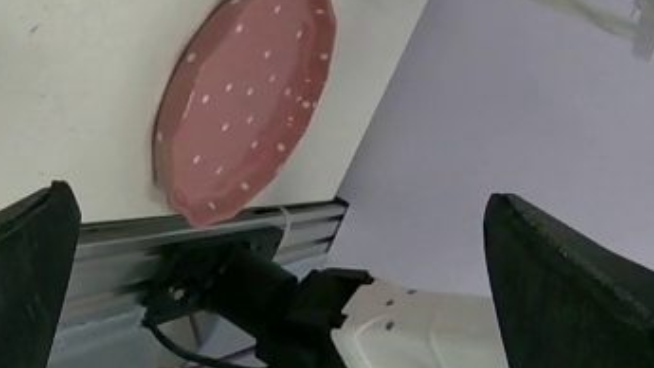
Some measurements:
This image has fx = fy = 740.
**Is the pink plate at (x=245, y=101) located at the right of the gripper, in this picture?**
Nope.

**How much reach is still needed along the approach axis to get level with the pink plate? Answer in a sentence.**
The forward distance from the fingertips along the gripper's axis to the pink plate is 0.271 meters.

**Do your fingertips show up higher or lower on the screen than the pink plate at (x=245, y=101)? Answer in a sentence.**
The fingertips are lower in the picture.

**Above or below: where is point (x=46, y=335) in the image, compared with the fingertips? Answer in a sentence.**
In the image, point (x=46, y=335) is below the fingertips.

